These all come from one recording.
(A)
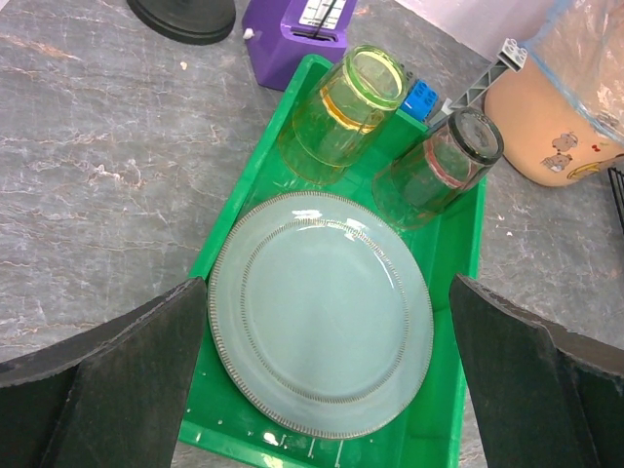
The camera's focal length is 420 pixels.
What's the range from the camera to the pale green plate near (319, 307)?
379 millimetres
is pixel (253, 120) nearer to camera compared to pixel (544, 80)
yes
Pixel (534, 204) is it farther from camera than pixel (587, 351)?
yes
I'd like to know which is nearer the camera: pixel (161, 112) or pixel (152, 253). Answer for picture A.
pixel (152, 253)
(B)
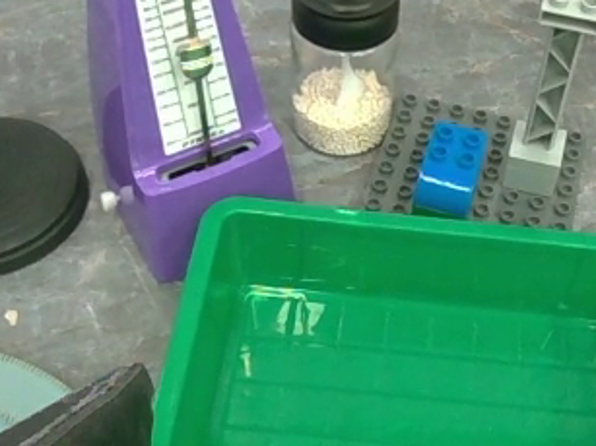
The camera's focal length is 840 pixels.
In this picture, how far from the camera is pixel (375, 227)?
431 millimetres
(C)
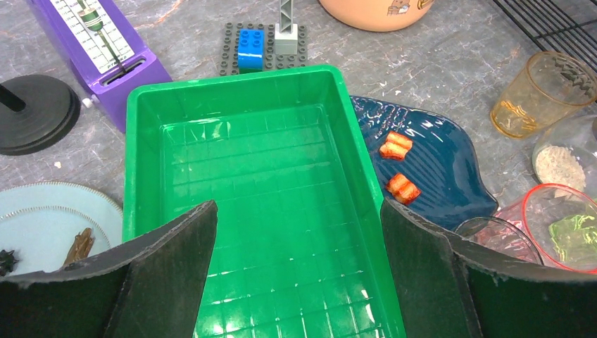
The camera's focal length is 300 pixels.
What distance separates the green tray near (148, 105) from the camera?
351 millimetres
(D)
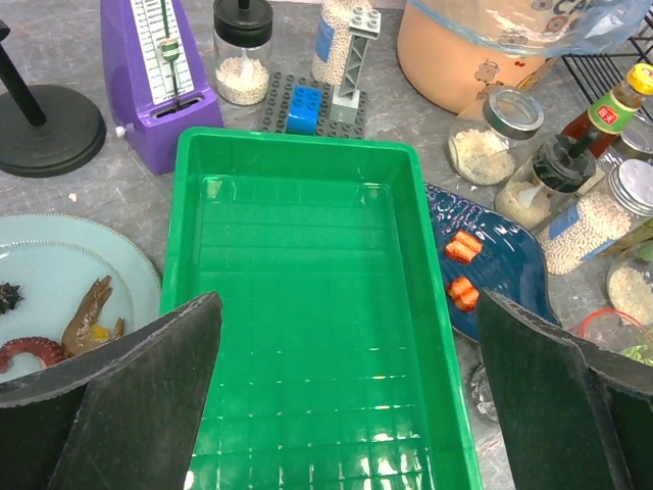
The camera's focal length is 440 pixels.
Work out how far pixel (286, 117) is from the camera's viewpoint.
537 millimetres
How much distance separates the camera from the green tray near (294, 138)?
457 millimetres
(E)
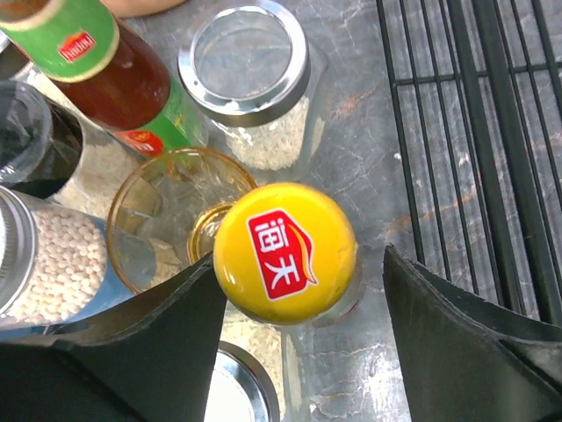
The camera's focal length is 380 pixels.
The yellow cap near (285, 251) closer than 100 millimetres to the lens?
yes
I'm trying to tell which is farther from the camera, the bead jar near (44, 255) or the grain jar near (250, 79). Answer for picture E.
the grain jar
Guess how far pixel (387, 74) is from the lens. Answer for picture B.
512 millimetres
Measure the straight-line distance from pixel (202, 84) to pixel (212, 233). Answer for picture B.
74 millimetres
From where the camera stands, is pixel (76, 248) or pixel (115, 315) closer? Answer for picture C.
pixel (115, 315)
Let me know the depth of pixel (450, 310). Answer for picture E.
82 millimetres
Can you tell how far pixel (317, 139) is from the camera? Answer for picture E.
288 millimetres
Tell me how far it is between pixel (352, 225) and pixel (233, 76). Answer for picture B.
97 millimetres
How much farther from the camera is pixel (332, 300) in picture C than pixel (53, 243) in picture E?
141 millimetres
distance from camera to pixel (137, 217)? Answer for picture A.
354 millimetres
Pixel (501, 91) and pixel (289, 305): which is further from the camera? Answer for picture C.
pixel (501, 91)
